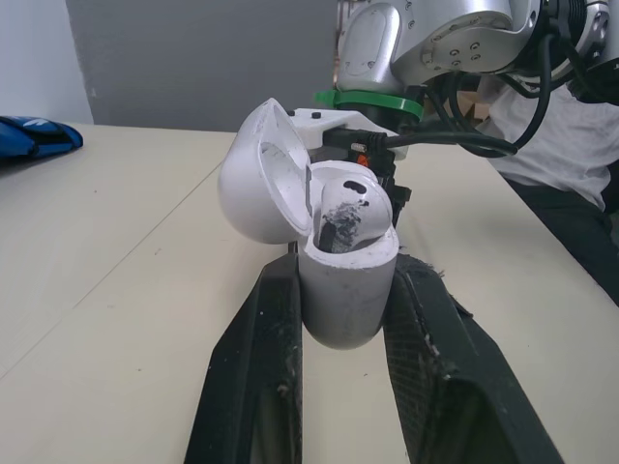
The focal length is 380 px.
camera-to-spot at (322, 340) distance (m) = 0.084
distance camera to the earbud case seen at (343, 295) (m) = 0.073
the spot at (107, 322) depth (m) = 0.257
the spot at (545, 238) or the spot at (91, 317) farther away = spot at (545, 238)
